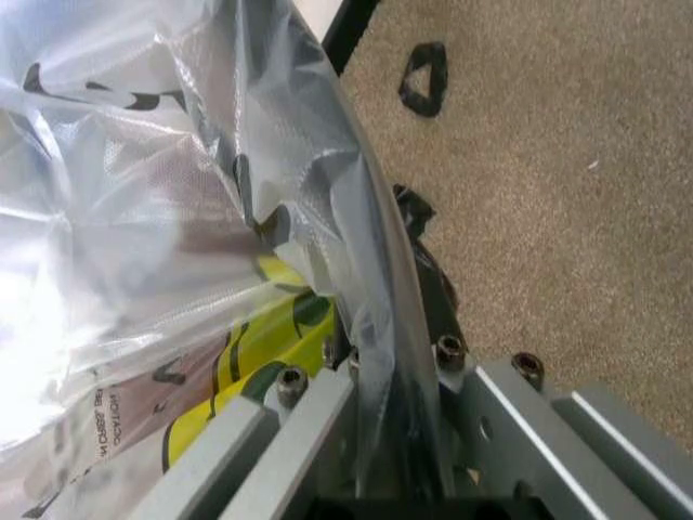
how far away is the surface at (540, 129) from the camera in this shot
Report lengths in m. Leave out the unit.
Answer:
0.350
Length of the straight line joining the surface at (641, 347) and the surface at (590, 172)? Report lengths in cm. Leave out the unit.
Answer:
12.3
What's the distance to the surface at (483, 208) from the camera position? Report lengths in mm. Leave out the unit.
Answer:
382
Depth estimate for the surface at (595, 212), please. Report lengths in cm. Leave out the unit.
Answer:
32.1
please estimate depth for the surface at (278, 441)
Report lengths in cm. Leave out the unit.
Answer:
6.8
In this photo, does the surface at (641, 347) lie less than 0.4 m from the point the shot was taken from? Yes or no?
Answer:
yes
